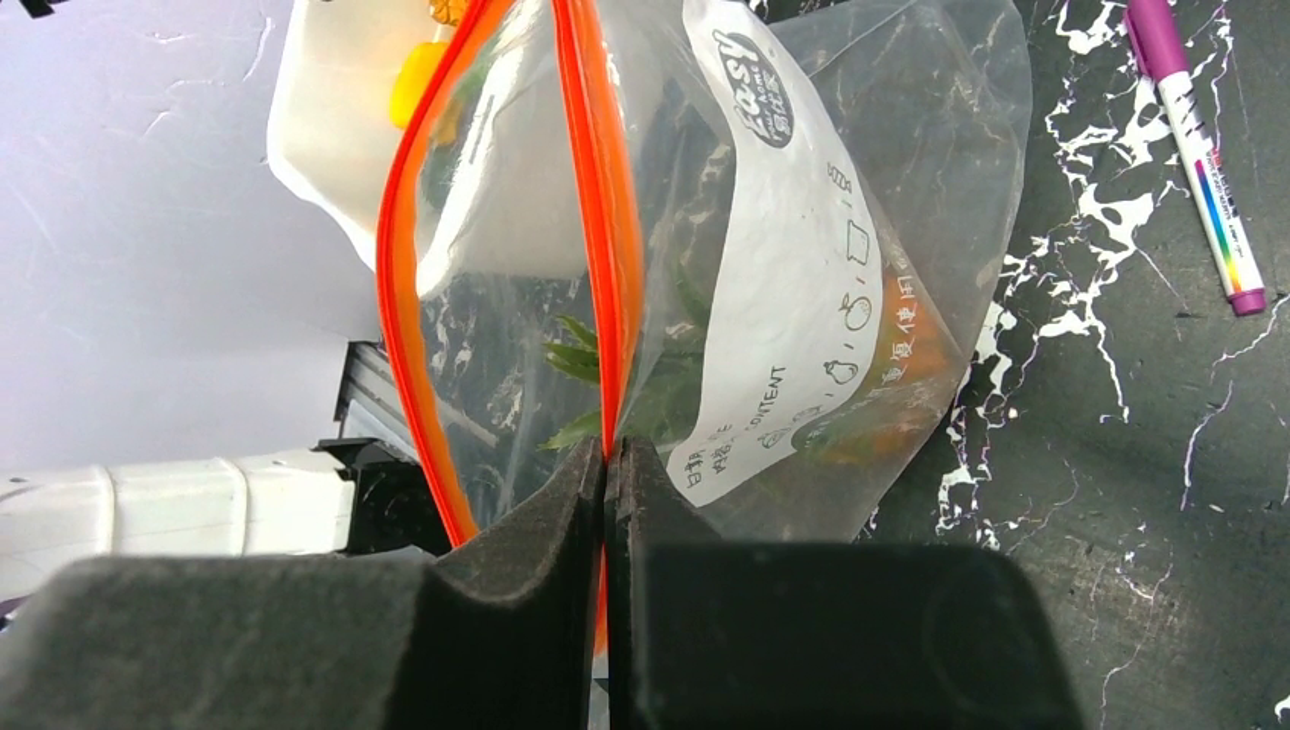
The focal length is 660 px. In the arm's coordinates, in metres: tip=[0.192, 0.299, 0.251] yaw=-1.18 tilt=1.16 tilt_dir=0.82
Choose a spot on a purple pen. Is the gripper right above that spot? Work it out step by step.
Purple pen: at (1193, 152)
Spot straight below the gripper: (953, 440)
Error right in the picture ≈ 0.100 m
Error up in the picture ≈ 0.112 m
Picture right, in the arm's axes = (cos(yaw), sin(yaw)) = (cos(-1.18), sin(-1.18)) = (0.381, -0.925)
Picture up, in the arm's axes = (-sin(yaw), cos(yaw)) = (0.925, 0.381)
Move = error right · picture right + error up · picture up = 0.100 · (0.381, -0.925) + 0.112 · (0.925, 0.381) = (0.142, -0.050) m
Target = tip + move = (0.192, 0.299) + (0.142, -0.050) = (0.334, 0.249) m
Distance to move = √(0.142² + (-0.050)²) = 0.151 m
Lined up (within 0.02 m)? 0.151 ≥ 0.02, so no
